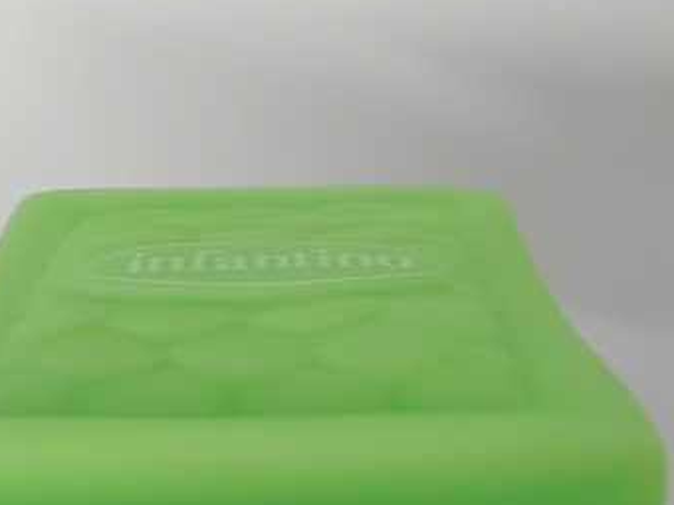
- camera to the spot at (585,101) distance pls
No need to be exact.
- Approximately 23 centimetres.
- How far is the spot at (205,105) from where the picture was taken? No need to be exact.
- Roughly 23 centimetres from the viewpoint.
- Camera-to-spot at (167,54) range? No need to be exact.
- Depth: 22 centimetres.
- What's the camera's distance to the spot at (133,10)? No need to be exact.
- Estimated at 22 centimetres.
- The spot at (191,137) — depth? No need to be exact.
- Somewhere near 23 centimetres.
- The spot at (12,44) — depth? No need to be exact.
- Somewhere near 22 centimetres.
